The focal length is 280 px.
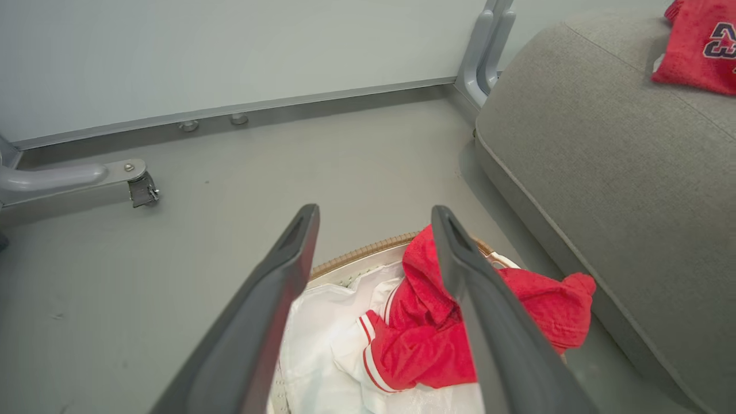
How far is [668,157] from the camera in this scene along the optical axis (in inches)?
11.81

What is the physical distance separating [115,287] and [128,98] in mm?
360

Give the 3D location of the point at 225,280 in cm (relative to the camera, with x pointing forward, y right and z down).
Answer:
(47.9, -24.8, 10.7)

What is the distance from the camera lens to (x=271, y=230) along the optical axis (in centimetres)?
54.1

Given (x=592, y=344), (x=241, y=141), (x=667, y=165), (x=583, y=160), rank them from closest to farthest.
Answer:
(x=667, y=165) < (x=583, y=160) < (x=592, y=344) < (x=241, y=141)

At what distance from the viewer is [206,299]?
45.8 cm

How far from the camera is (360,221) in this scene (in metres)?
0.571

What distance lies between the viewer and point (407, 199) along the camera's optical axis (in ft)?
2.018

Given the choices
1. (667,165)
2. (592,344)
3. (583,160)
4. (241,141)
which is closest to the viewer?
(667,165)

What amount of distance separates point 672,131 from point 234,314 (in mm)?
456

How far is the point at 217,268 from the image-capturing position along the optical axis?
0.491 meters

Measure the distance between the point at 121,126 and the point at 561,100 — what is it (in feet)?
2.663

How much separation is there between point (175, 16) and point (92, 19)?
0.124m

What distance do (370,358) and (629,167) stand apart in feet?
1.299

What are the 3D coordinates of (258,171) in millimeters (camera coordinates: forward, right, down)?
(622, -246, -106)

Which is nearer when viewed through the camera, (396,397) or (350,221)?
(396,397)

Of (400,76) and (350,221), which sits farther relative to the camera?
(400,76)

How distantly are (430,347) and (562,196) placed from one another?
0.308 m

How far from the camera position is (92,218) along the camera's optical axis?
20.53 inches

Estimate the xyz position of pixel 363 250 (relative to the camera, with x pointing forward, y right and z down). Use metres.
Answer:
(0.362, -0.007, 0.041)

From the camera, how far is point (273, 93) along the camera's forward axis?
2.052ft

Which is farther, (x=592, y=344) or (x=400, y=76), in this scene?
(x=400, y=76)

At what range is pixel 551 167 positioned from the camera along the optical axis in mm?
426
